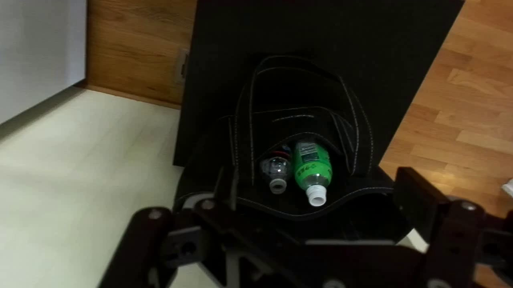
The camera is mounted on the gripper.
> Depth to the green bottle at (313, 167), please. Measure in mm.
The green bottle at (313, 167) has a depth from the camera of 486 millimeters.
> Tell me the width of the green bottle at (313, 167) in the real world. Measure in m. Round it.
The span of the green bottle at (313, 167) from edge to edge is 0.06 meters.
